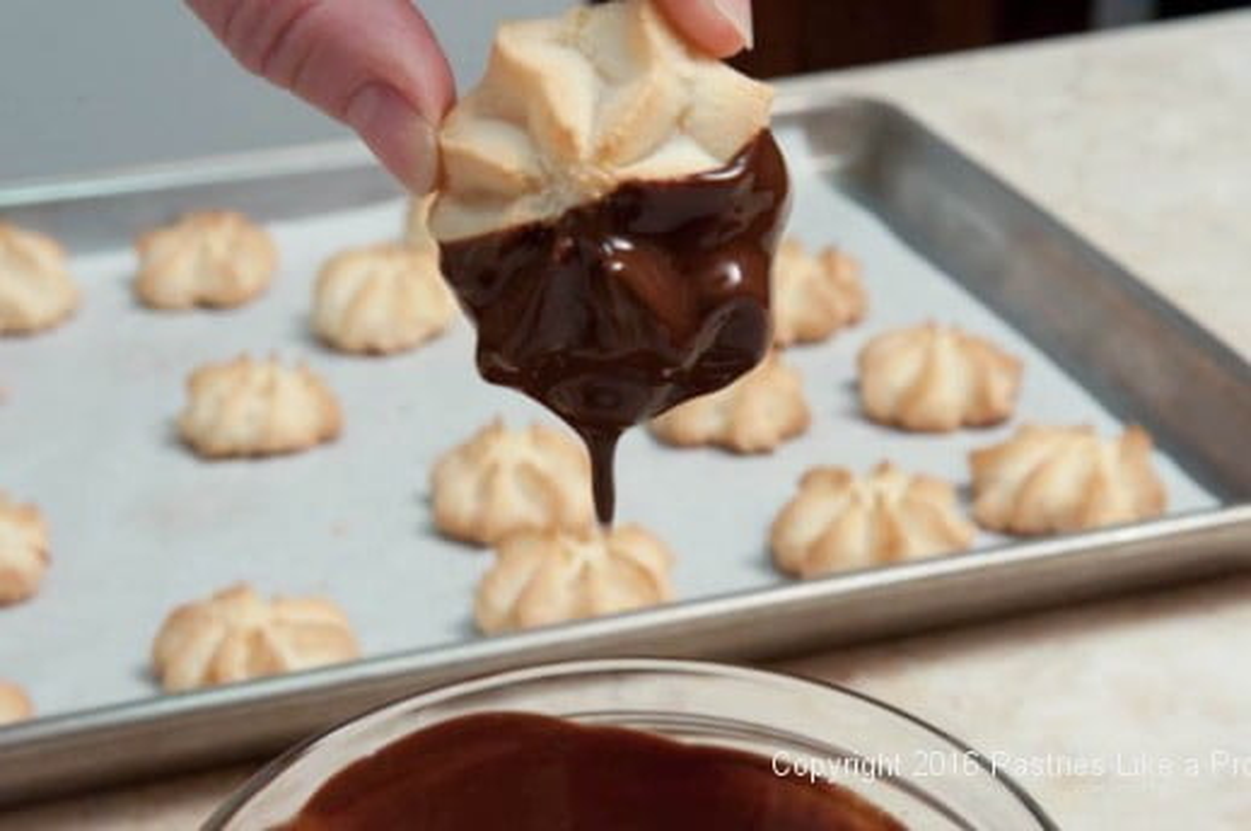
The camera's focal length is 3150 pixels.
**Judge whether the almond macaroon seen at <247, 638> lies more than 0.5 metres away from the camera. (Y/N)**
Y

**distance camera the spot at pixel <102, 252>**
0.892 metres

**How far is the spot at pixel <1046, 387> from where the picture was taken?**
0.806 metres

